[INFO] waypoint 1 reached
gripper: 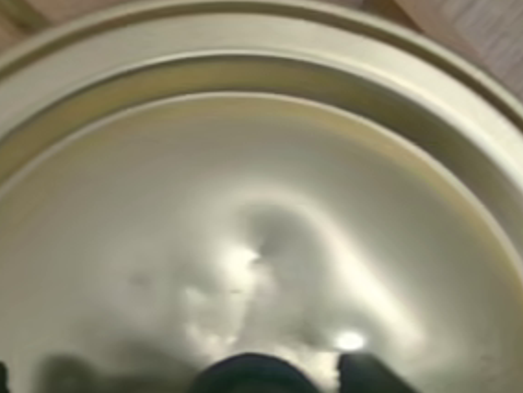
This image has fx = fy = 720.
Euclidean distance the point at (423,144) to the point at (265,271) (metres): 0.042
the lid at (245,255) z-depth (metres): 0.136
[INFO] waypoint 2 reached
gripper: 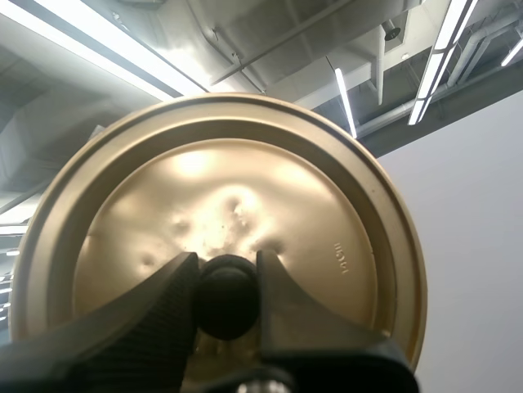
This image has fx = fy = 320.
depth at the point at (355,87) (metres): 3.471
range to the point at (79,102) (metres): 2.178
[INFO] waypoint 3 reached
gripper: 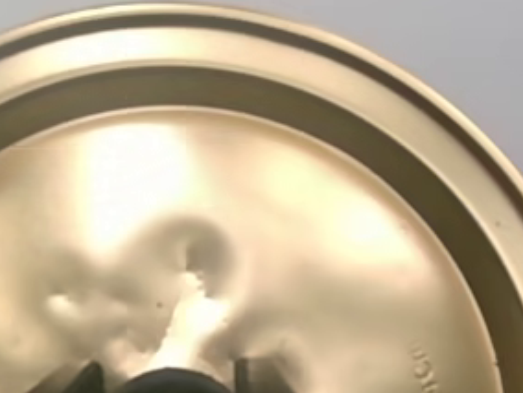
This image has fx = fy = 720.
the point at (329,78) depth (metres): 0.153
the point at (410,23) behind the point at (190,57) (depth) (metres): 0.214
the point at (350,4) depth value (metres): 0.362
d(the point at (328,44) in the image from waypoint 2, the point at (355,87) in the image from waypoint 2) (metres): 1.535
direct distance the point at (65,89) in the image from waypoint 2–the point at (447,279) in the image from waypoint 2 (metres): 2.376
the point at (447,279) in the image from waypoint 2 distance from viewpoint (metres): 0.398
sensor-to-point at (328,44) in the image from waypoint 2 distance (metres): 2.057
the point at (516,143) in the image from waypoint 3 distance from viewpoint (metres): 0.377
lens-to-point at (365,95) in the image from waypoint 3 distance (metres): 0.152
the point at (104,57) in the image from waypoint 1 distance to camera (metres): 0.133
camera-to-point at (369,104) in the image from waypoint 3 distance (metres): 0.152
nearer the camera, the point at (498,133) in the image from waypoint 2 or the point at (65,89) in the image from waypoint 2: point at (498,133) in the image from waypoint 2
